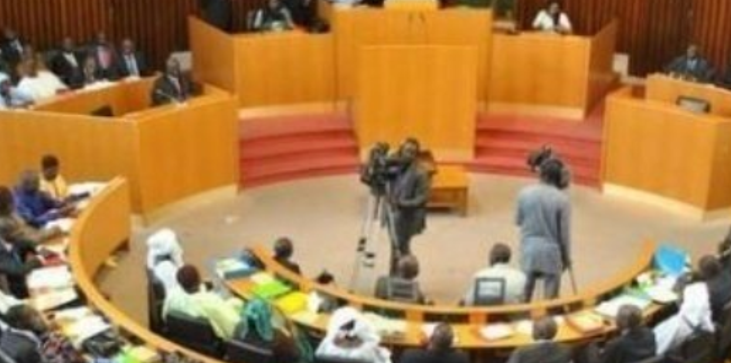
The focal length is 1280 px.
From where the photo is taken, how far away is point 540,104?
49.1ft

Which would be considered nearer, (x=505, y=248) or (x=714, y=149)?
(x=505, y=248)

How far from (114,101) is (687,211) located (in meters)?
6.05

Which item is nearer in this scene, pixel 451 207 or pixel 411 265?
pixel 411 265

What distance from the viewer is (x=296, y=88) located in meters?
15.0

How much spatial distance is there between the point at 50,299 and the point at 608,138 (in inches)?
256

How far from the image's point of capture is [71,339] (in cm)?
834

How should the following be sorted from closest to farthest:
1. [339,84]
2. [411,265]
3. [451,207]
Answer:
[411,265] < [451,207] < [339,84]

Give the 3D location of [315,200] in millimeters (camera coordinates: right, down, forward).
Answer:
(-515, 197, 13118)

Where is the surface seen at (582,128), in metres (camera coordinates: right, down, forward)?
(2.49, -0.61, 14.60)

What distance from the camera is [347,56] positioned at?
48.9 ft

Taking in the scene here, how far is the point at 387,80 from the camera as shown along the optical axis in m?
13.5

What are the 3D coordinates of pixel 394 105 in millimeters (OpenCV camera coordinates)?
(310, -806, 13636)

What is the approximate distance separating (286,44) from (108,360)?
7.73 meters

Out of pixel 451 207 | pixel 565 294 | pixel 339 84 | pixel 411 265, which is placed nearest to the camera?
pixel 411 265

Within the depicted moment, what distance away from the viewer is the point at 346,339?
811cm

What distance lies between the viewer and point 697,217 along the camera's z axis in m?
12.6

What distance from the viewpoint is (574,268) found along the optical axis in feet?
37.4

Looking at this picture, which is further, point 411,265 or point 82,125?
point 82,125

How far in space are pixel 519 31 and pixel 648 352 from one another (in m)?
7.92

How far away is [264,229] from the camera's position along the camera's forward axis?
1232 centimetres

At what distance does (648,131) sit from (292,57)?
4353 mm

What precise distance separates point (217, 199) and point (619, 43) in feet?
20.8
